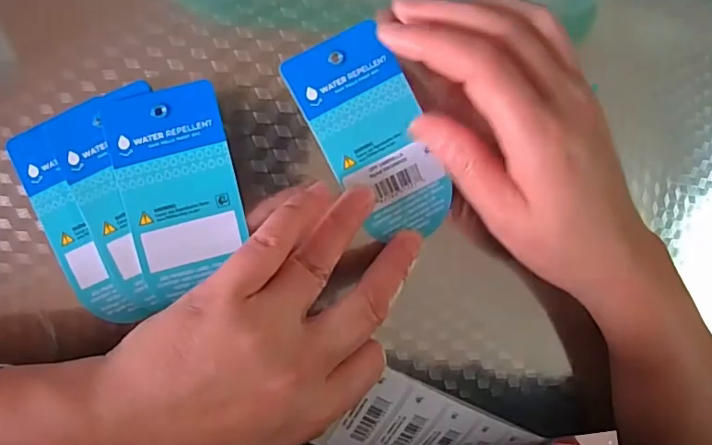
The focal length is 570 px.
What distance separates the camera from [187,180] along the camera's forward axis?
222 mm

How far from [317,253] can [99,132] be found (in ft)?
0.327

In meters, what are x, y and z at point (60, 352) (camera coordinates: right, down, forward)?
(-0.130, 0.059, 0.224)

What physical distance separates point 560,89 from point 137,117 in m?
0.165

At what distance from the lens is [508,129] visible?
200 millimetres

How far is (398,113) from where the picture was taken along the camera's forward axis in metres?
0.244

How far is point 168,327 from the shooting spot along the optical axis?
7.52 inches

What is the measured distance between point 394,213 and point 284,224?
0.057 m

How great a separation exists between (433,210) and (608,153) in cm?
8.3

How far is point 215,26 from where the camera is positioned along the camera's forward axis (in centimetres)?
31.3

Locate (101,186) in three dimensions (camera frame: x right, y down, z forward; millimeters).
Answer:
(-101, -15, 211)

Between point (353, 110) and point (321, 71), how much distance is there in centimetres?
2.2

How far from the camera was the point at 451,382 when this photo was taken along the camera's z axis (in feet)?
0.881

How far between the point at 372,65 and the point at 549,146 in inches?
3.30

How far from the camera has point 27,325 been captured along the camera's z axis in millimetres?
219

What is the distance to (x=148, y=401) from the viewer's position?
18.0 cm

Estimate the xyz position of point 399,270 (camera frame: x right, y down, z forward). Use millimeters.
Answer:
(18, 20, 234)

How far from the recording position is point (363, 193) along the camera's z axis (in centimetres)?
23.9
